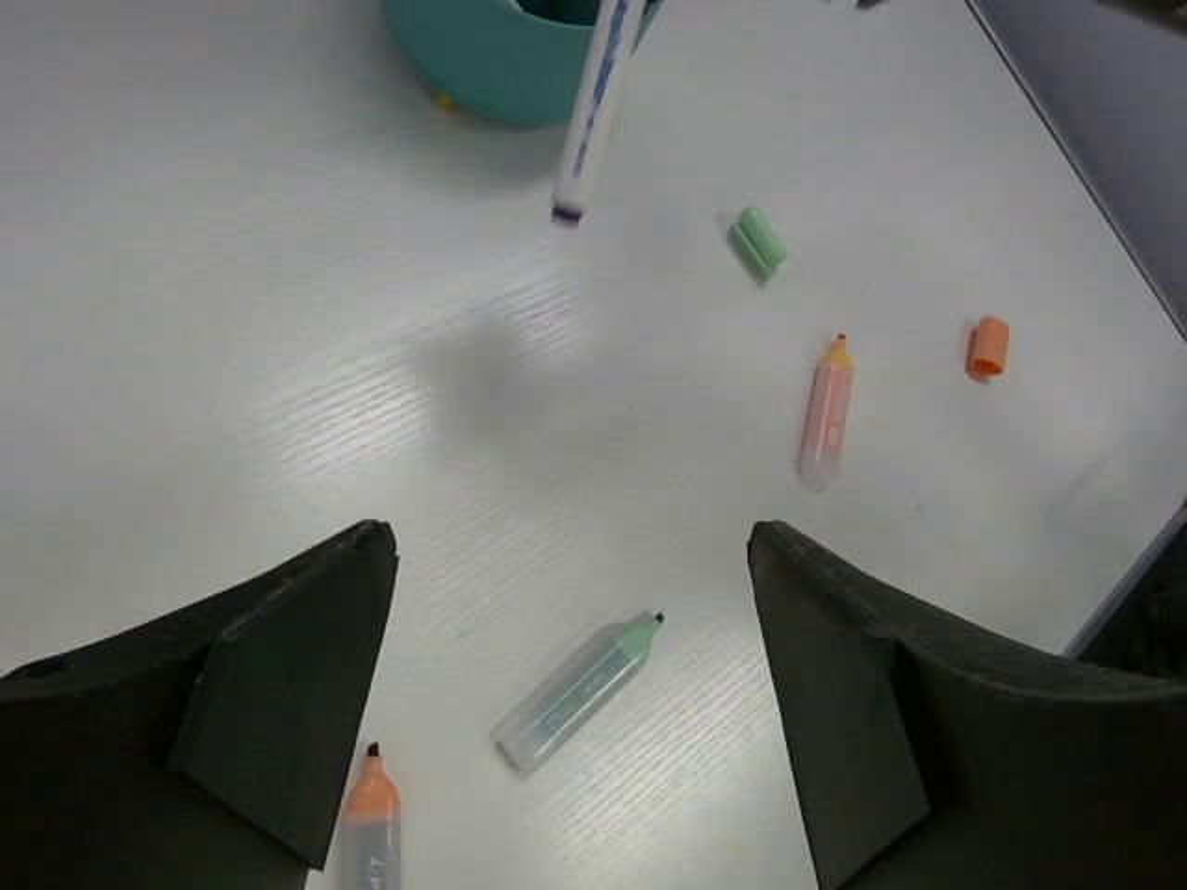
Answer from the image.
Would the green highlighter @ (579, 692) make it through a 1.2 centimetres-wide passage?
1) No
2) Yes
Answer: 1
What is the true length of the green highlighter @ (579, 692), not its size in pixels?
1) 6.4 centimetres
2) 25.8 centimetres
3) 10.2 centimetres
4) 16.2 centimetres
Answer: 3
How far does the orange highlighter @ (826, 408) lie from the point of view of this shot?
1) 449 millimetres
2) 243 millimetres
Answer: 1
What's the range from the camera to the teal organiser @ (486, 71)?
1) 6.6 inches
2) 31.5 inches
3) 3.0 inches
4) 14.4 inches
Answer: 4
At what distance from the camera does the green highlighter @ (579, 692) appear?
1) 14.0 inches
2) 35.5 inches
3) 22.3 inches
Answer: 1
